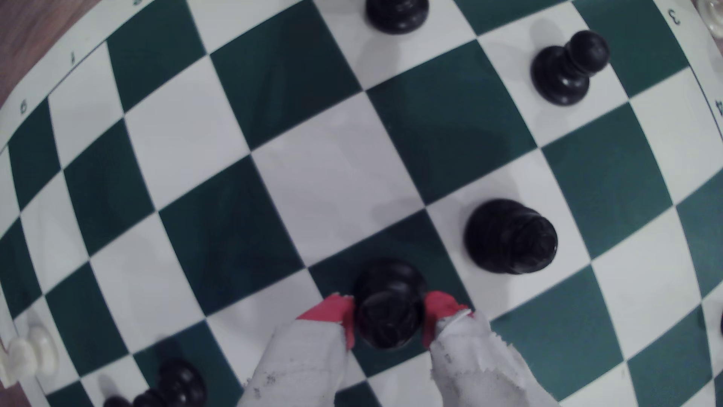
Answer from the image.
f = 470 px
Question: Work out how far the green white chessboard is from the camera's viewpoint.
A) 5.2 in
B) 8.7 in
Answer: A

